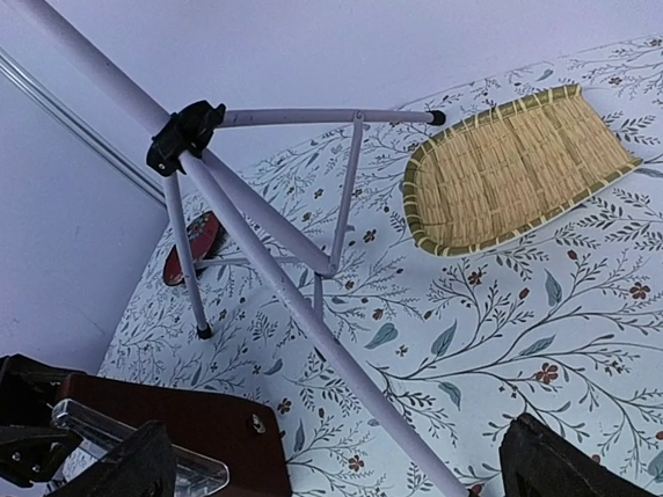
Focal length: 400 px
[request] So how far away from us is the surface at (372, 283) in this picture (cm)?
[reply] 38.9 cm
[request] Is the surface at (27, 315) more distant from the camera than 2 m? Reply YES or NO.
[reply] NO
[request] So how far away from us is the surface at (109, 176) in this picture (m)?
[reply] 0.833 m
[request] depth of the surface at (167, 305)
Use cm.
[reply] 64.8 cm
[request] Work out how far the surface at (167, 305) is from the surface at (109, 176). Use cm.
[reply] 40.8 cm
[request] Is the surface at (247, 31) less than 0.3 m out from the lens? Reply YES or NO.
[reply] NO
